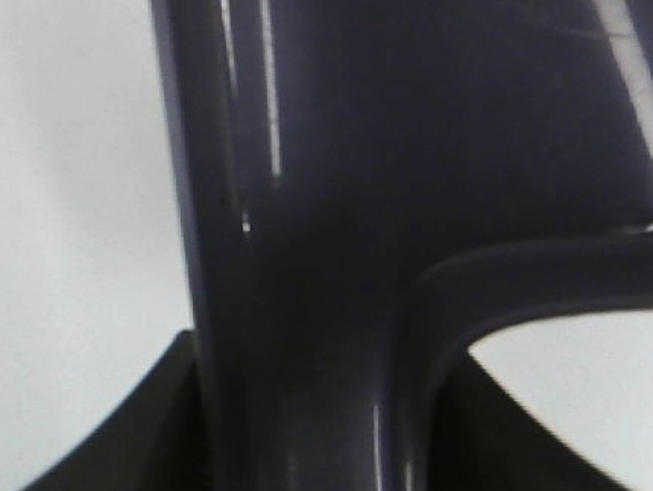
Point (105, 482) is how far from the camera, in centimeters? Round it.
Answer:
8
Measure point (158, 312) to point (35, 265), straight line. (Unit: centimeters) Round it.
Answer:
3
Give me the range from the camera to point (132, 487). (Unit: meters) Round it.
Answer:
0.08
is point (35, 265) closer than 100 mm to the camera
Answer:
nope
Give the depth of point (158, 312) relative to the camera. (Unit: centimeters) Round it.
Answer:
19
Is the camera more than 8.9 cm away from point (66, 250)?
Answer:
yep
